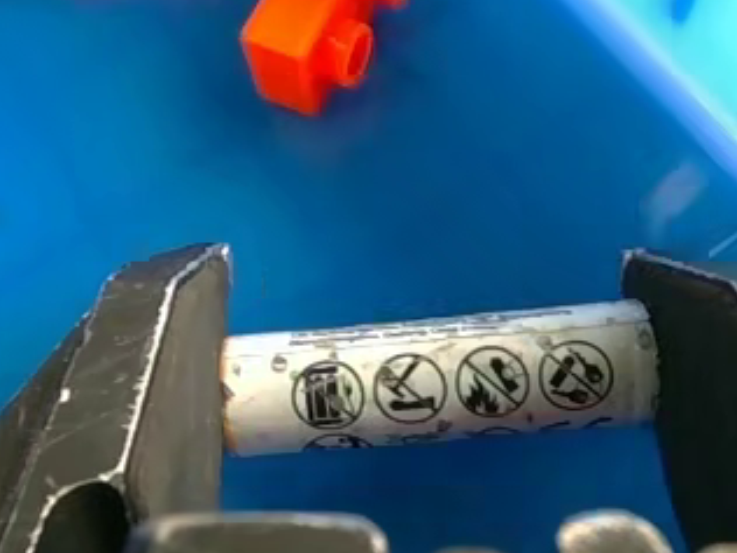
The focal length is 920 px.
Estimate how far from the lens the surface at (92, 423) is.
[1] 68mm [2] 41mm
[1] 68mm
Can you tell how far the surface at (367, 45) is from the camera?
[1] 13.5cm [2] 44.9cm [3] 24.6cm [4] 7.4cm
[1] 13.5cm
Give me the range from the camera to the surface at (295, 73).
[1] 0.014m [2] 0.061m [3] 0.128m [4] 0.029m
[3] 0.128m
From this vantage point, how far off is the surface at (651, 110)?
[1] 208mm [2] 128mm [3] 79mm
[2] 128mm
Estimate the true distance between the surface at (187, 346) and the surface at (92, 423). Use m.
0.019m
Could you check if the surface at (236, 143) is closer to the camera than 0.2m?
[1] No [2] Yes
[2] Yes
